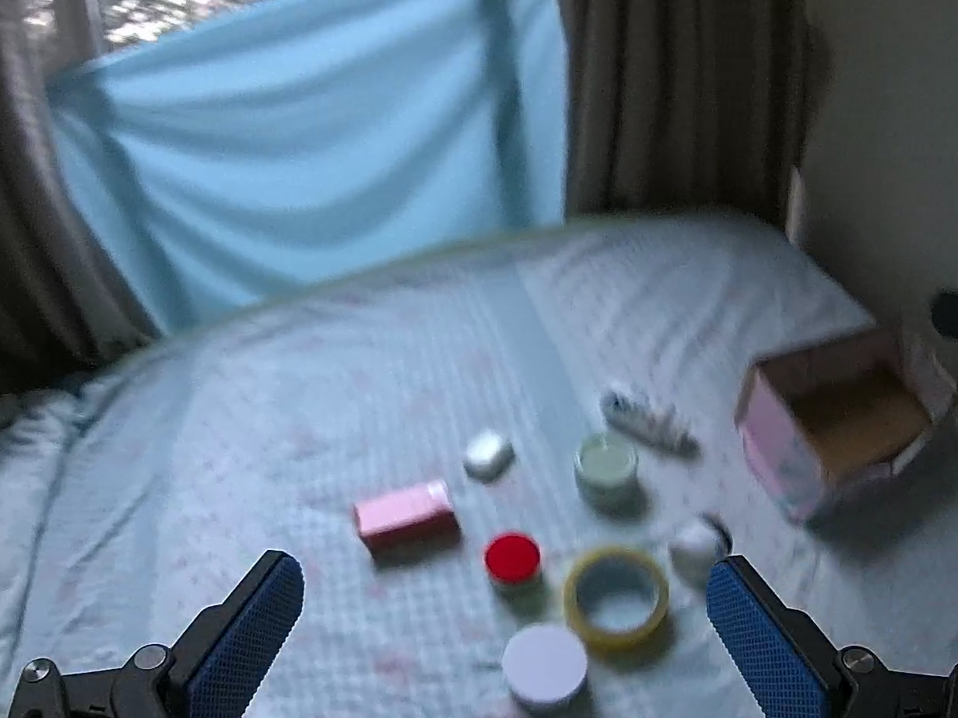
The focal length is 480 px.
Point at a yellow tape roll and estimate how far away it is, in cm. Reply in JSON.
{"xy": [616, 597], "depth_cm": 43.2}
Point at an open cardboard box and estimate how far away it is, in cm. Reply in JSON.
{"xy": [844, 416], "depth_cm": 52.6}
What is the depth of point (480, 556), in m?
0.476
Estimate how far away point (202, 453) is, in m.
0.599
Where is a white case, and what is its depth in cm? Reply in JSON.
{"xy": [488, 456], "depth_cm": 54.2}
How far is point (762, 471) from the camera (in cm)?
49.0
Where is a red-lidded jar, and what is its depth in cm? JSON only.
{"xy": [511, 558], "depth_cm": 43.5}
